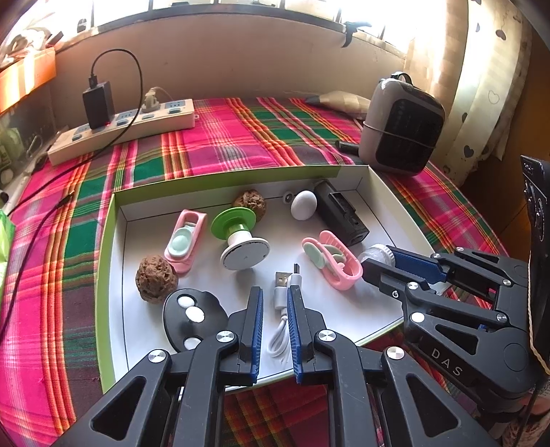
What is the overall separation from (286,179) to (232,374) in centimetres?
15.9

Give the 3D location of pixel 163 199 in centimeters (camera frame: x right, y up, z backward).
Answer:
(-8.8, 2.0, -16.1)

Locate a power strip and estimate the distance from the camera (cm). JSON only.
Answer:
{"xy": [153, 125], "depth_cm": 25.8}

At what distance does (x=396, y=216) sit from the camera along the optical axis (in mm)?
185

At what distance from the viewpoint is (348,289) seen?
155 millimetres

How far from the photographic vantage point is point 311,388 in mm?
106

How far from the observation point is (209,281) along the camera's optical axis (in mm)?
143

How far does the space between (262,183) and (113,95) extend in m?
0.428

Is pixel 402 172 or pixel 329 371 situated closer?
pixel 329 371

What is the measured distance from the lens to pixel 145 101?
265mm

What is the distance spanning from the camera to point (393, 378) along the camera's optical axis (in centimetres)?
5.0

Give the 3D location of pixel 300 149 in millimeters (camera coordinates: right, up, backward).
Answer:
(32, 96, -276)

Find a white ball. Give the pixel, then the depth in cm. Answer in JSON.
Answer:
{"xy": [303, 204], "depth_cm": 17.8}

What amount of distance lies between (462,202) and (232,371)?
0.430 metres

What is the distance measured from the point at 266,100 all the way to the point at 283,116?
0.087 metres

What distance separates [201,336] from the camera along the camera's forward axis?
0.336 ft

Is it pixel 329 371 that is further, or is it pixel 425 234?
pixel 425 234

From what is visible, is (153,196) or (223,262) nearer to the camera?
(223,262)

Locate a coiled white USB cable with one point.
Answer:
(281,334)

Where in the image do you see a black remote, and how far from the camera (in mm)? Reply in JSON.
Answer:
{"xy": [190, 316], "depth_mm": 108}

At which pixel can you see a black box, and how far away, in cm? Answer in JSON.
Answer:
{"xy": [340, 216], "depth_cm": 17.7}

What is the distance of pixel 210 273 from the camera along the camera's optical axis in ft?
0.482
